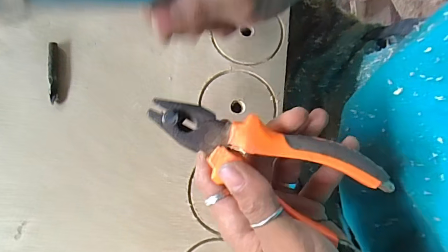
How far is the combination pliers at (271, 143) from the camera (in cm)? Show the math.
Opposite edges: (149, 111), (393, 189)
True size parallel to the image plane ~ 16.0 cm
Size in pixels = sqrt((393 - 149)**2 + (189 - 111)**2) = 256 px
Focal length ~ 310 px
Depth = focal length * true size / size in pixels = 310 * 16.0 / 256 = 19.4 cm
